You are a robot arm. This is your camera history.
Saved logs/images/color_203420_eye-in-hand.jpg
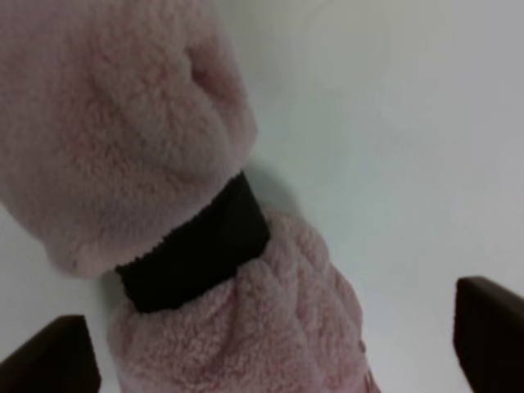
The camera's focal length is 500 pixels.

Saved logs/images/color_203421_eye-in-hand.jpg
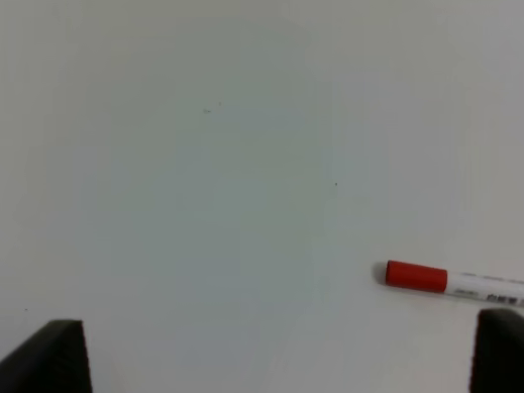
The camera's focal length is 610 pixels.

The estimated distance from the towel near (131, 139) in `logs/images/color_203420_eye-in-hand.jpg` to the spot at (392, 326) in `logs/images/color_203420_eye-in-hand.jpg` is 15.9 centimetres.
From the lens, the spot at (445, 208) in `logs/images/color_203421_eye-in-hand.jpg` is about 46.6 centimetres away.
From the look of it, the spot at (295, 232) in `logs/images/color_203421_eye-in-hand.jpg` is 43.9 centimetres from the camera.
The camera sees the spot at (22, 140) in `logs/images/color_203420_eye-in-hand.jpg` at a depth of 12.3 centimetres.
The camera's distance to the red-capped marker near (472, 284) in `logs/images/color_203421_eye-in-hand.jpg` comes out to 41.5 centimetres.
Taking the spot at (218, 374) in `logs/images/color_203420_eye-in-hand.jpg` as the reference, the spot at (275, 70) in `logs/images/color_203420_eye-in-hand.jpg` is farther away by 4.9 centimetres.
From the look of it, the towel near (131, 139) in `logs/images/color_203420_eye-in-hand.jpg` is 11.7 centimetres from the camera.
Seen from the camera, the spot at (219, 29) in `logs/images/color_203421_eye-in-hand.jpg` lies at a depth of 57.9 centimetres.
